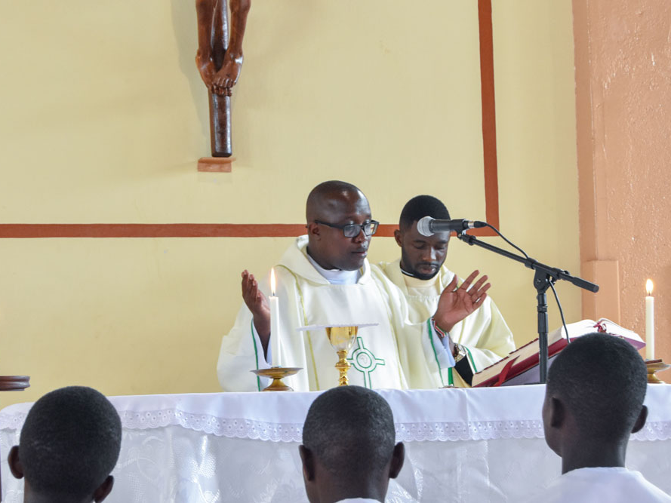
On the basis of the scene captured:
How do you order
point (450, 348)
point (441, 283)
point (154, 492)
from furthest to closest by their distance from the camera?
point (441, 283) → point (450, 348) → point (154, 492)

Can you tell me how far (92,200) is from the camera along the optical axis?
1003 cm

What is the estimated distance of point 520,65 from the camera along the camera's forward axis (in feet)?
36.9

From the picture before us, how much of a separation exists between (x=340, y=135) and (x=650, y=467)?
4.93 m

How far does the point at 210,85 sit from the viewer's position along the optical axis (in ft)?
33.0

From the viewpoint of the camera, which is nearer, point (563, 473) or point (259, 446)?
point (563, 473)

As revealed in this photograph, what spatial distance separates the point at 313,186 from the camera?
10.6m

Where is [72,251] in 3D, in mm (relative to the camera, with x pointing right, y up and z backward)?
(-1357, 0, -9953)

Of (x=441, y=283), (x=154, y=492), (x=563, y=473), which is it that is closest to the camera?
(x=563, y=473)

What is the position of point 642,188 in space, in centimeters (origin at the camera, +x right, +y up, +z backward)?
(172, 35, -1082)

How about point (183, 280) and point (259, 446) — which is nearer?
point (259, 446)

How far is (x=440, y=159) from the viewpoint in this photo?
36.0 feet

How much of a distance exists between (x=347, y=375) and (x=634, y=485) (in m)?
4.46

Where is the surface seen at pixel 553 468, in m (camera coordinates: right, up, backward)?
(0.68, -0.68, -6.05)

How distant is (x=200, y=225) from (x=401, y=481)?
4.52 metres

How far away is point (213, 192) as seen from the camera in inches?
406

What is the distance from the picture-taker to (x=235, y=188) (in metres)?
10.4

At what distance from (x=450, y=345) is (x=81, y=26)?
9.48ft

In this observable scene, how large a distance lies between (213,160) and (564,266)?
2238mm

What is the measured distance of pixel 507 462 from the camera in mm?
6012

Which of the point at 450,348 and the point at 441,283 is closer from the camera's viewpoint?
the point at 450,348

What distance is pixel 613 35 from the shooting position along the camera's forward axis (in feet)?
36.1

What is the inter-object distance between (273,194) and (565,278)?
4.29m
